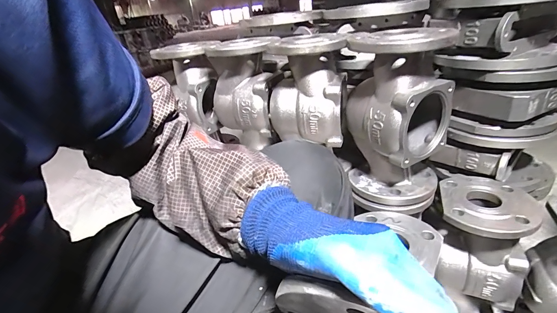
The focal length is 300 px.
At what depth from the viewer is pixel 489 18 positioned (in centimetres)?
46.7

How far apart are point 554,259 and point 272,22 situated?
65.5cm

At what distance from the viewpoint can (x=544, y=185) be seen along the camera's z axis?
582mm

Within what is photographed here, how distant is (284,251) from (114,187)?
1218mm

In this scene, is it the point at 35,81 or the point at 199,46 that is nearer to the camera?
the point at 35,81

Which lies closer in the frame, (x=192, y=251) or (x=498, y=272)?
(x=192, y=251)

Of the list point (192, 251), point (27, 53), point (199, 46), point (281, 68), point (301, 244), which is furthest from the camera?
point (281, 68)

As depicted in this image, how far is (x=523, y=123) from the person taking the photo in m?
0.504

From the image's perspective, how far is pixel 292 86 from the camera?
1.910ft

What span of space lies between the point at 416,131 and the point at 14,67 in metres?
0.558

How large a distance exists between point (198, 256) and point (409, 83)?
37.7 cm

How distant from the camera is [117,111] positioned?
0.225m

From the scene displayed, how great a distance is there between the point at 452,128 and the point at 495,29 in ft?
0.587

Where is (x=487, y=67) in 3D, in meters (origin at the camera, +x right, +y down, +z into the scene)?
(0.338, -0.145, 0.485)

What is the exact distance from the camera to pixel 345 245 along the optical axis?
0.190 metres

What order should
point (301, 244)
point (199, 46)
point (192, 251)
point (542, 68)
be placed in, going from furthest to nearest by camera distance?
1. point (199, 46)
2. point (542, 68)
3. point (192, 251)
4. point (301, 244)

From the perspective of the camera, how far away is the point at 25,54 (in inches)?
5.86

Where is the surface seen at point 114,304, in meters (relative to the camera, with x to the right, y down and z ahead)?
(-0.152, 0.137, 0.276)

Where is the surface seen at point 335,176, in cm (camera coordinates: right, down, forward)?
(6.2, 2.2, 32.7)

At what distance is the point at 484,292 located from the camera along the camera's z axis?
0.519 meters

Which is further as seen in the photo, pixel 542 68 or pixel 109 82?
pixel 542 68

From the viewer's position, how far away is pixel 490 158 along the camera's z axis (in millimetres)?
557

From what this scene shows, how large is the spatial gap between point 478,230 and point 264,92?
1.450 ft
